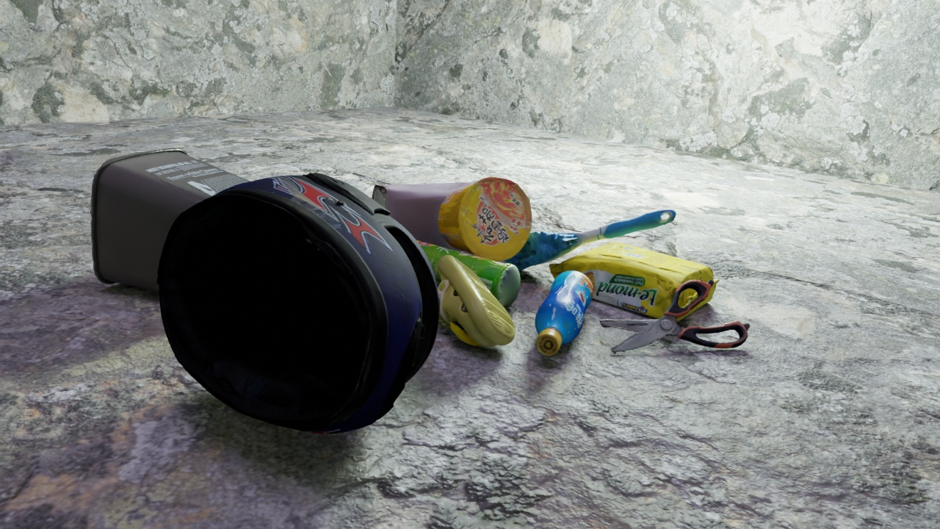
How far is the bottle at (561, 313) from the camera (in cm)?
94.1
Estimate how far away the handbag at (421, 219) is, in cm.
120.2
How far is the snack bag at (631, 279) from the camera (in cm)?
111.6
